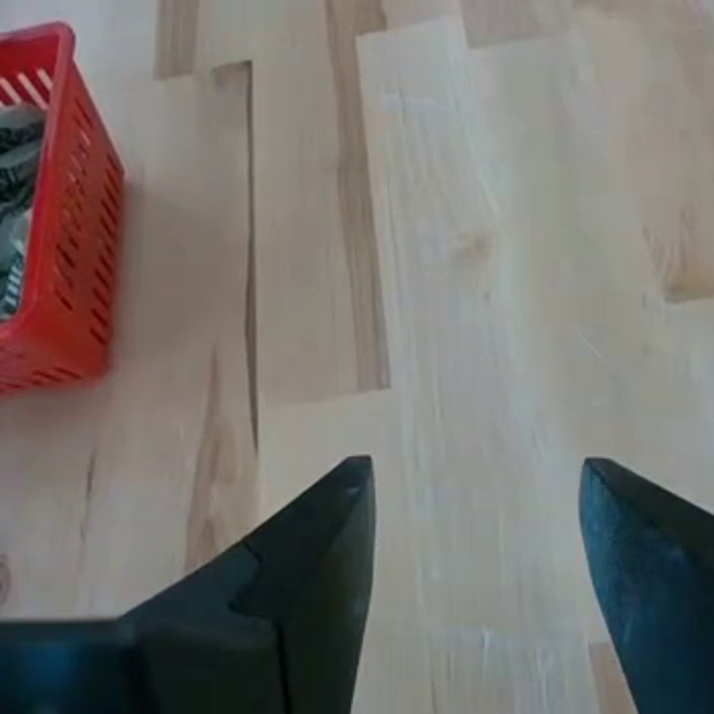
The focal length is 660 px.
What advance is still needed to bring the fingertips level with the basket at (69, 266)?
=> 0.097 metres
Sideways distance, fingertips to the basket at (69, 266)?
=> Left by 0.115 metres
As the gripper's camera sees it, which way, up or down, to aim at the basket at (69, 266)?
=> Up
